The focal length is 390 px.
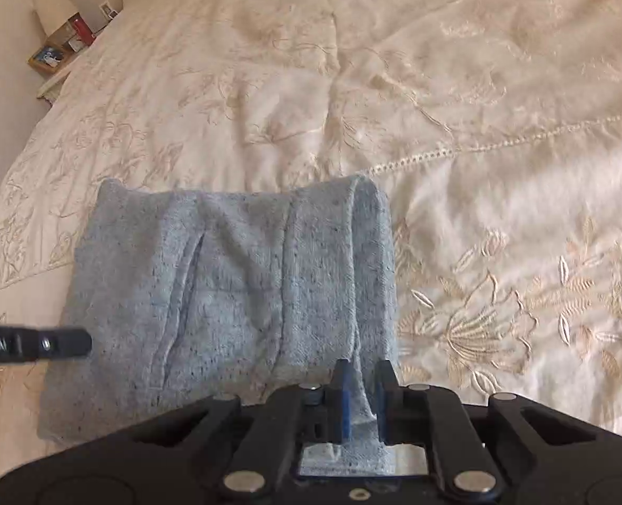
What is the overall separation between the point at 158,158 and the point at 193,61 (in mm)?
236

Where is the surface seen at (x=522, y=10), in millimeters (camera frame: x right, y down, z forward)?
(236, -293, 347)

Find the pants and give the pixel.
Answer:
(226, 296)

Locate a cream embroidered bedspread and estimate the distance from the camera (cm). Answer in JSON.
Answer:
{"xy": [562, 190], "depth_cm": 22.0}

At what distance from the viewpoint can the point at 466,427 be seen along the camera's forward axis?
0.227ft

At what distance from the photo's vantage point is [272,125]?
14.81 inches

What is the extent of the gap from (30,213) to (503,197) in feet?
2.268

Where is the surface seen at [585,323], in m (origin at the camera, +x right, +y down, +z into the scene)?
(0.155, 0.039, 0.180)

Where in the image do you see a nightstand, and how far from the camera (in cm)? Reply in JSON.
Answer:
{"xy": [55, 82], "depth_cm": 152.0}

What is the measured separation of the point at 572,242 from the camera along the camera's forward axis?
20.3 centimetres

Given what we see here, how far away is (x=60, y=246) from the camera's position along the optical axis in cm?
44.0

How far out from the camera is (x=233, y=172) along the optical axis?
36.6cm

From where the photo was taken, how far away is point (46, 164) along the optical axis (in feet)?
2.065

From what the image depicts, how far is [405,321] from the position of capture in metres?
0.225

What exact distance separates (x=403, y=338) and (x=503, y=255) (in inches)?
3.17

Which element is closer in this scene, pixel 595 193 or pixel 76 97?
pixel 595 193

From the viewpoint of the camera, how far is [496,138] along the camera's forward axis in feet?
0.883

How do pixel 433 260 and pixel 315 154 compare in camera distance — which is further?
pixel 315 154

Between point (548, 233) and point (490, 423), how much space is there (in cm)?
18.0

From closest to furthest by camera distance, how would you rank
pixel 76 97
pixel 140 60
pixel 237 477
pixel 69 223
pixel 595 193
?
1. pixel 237 477
2. pixel 595 193
3. pixel 69 223
4. pixel 140 60
5. pixel 76 97
